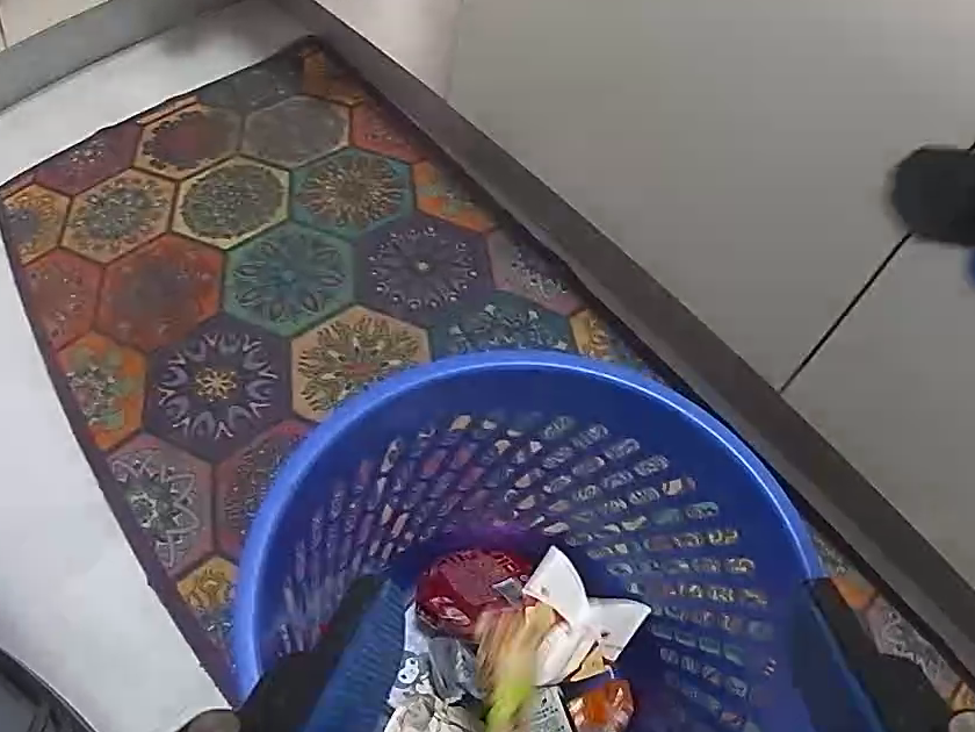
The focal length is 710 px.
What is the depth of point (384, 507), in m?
0.37
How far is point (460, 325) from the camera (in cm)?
63.4
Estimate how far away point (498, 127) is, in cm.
60.6
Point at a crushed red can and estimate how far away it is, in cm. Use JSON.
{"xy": [460, 585], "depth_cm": 44.3}
